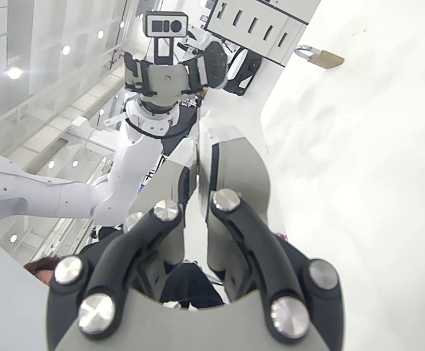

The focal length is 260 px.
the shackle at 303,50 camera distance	15in
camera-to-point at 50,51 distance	158in
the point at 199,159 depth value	4in
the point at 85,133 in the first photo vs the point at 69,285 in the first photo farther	The point at 85,133 in the first photo
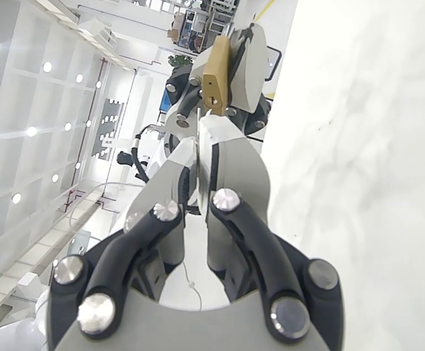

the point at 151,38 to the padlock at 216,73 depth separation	174in
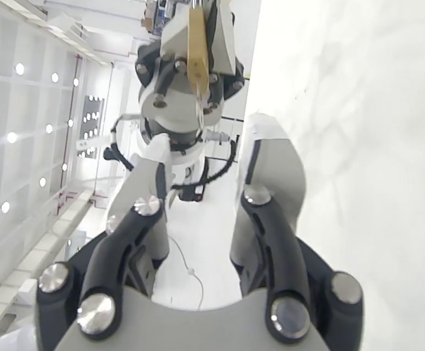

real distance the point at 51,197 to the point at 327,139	278in
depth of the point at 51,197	240in
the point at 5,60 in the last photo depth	159in
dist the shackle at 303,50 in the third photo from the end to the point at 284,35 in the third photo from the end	61in
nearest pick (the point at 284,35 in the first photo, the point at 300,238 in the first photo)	The point at 300,238 in the first photo
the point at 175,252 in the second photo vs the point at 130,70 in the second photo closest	The point at 175,252 in the second photo
